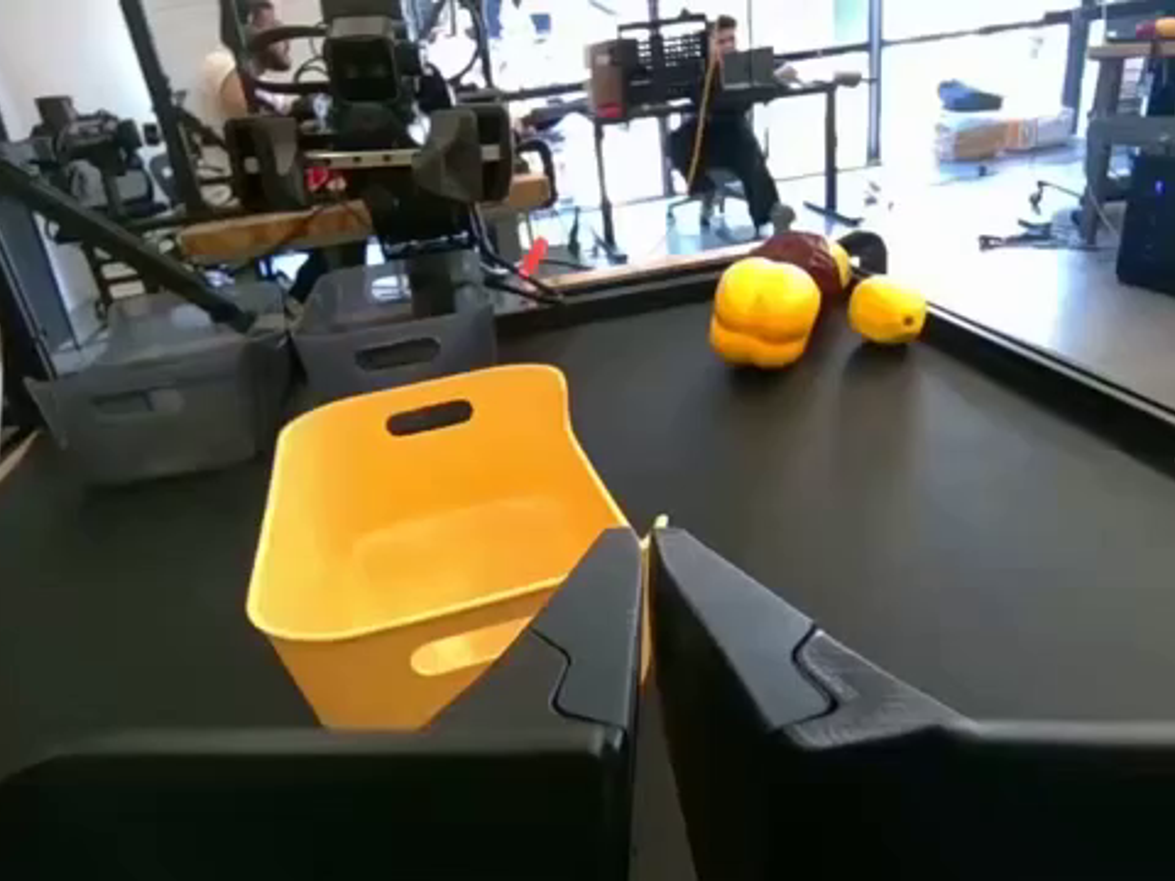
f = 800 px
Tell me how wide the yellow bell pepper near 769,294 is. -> 69 mm
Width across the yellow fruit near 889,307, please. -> 55 mm
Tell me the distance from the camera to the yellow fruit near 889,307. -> 573 mm
